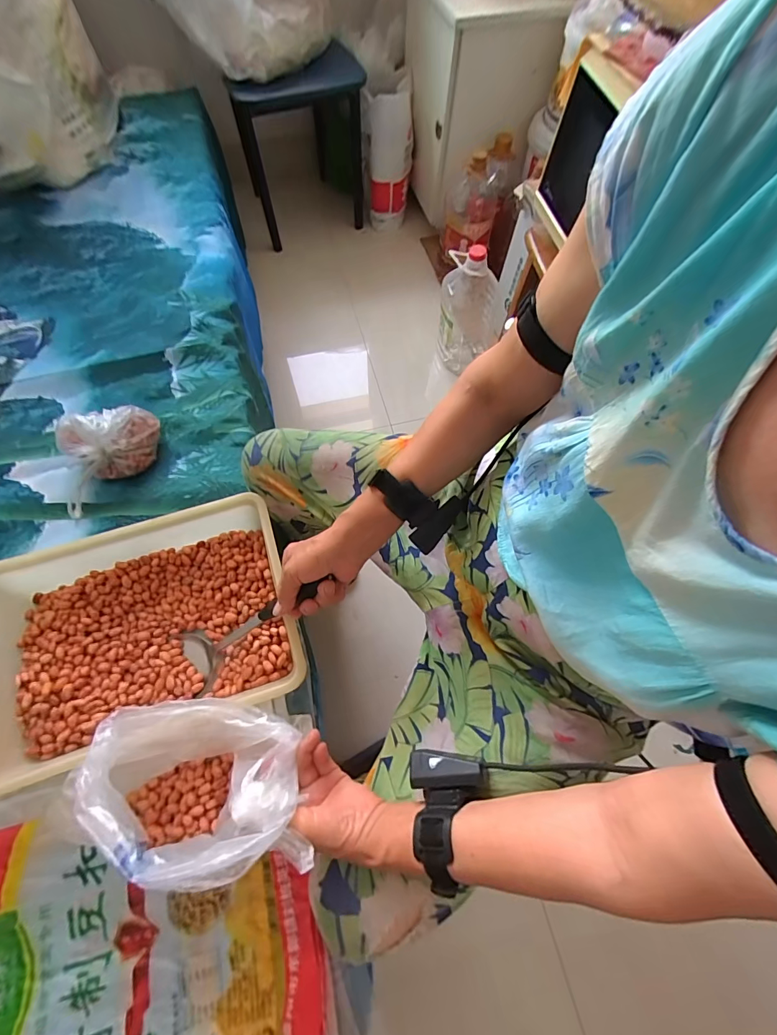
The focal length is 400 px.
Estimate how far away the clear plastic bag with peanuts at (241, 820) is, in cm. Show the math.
Opposite edges: (66, 795), (298, 795)
True size ≈ 24.2 cm
Size in the image = 298 - 66 = 232 px
Depth = focal length · true size / size in the image = 400 · 24.2 / 232 = 41.7 cm
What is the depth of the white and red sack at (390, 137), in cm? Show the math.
Opposite edges: (394, 74), (399, 225)
True size ≈ 50.4 cm
Size in the image = √((399 - 394)² + (225 - 74)²) = 151 px
Depth = focal length · true size / size in the image = 400 · 50.4 / 151 = 133.5 cm
